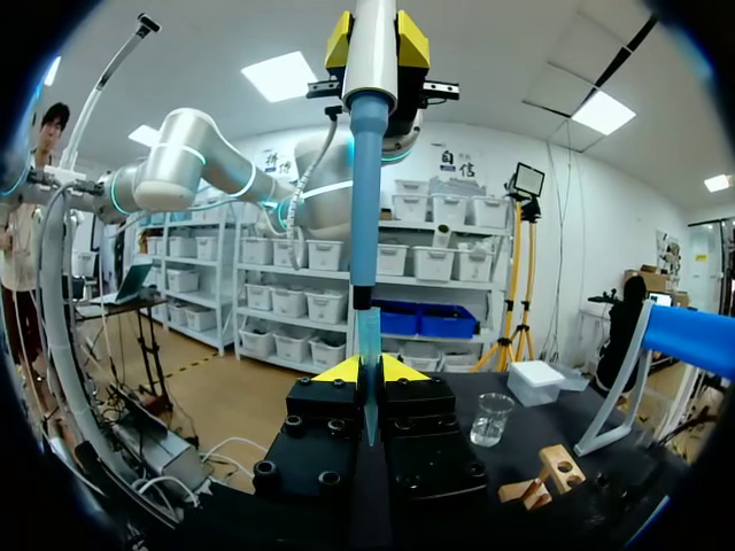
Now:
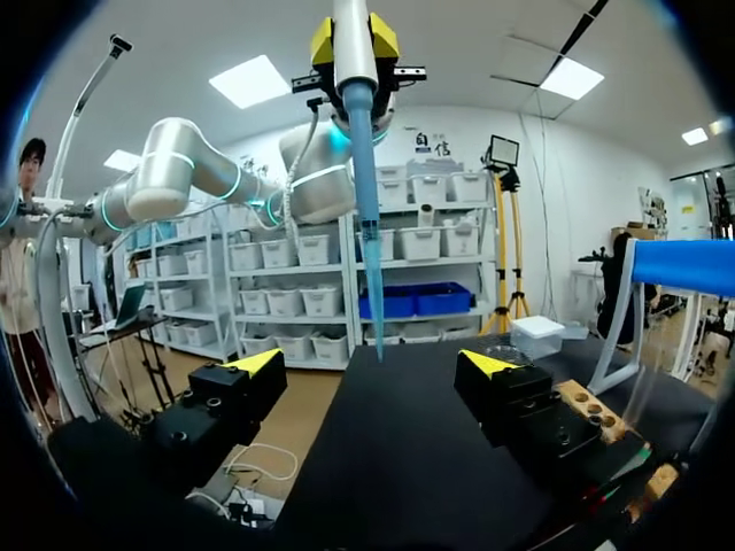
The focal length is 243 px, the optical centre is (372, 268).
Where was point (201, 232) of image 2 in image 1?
[216, 219]
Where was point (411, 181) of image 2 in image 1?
[432, 199]
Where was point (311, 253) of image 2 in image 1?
[322, 257]
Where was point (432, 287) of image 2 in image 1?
[438, 308]
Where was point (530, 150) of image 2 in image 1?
[554, 182]
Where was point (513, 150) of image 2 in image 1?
[538, 180]
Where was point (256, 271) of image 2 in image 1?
[265, 267]
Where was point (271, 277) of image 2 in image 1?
[279, 275]
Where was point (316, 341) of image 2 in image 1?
[314, 346]
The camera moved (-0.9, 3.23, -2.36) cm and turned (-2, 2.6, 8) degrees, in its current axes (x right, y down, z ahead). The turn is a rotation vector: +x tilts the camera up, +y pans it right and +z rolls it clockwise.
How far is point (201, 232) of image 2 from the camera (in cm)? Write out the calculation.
Match in image 1: (216, 219)
Lens distortion: too large to triangulate
Depth by eye ≈ 200.9 cm
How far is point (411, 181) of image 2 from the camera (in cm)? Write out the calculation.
Match in image 1: (432, 199)
Lens distortion: small
Corrected for the turn = (432, 199) rotated by (2, -2.6, -8) degrees = (410, 183)
Disparity in y = 183 − 181 = 2 px, too small to triangulate
Depth by eye ≈ 183.4 cm
